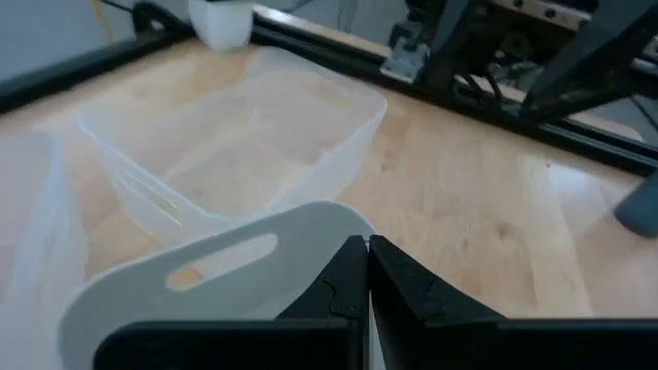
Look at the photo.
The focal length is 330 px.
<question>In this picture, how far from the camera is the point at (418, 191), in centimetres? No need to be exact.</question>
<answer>34 centimeters</answer>
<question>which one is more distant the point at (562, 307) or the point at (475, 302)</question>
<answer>The point at (562, 307)</answer>
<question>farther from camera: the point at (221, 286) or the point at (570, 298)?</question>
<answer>The point at (570, 298)</answer>
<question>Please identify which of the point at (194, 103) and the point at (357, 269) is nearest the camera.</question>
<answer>The point at (357, 269)</answer>
